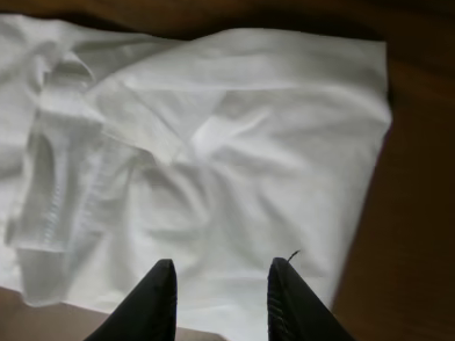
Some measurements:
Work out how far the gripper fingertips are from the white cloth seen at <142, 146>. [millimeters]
approximately 149 millimeters

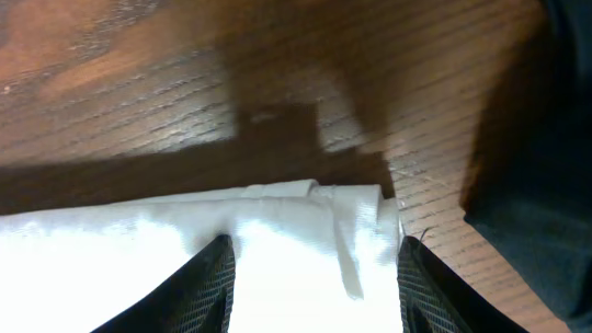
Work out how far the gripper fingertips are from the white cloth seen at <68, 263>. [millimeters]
approximately 86 millimeters

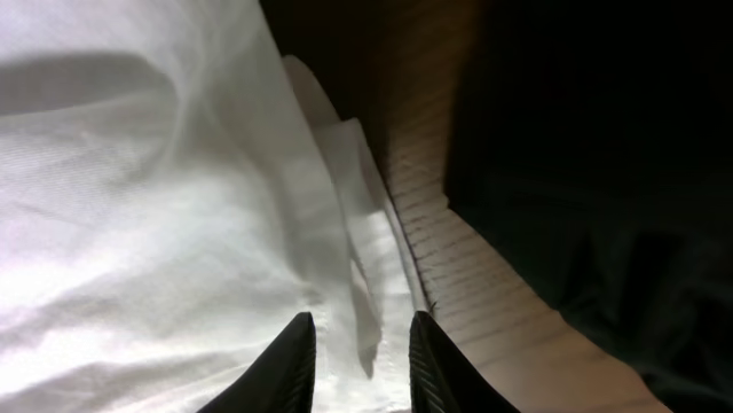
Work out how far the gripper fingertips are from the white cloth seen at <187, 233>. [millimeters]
approximately 71 millimeters

